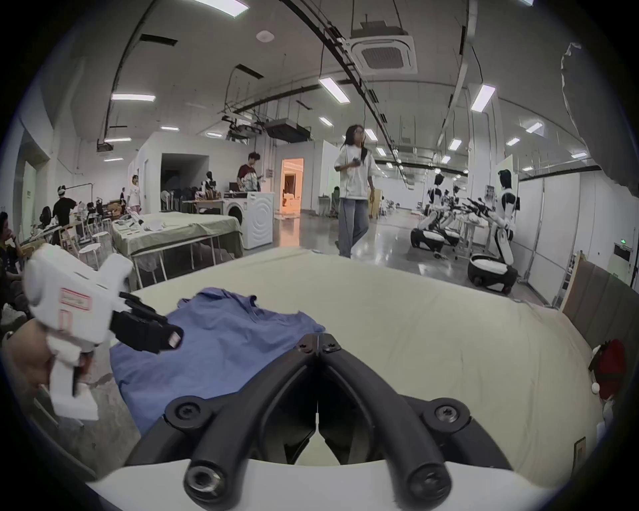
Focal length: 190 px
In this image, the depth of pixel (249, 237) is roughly 2.6 m.
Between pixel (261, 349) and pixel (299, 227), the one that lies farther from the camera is pixel (299, 227).
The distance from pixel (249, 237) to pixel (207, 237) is 1.0 m.
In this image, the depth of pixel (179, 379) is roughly 0.3 m.
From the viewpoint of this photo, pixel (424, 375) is 0.3 m away.
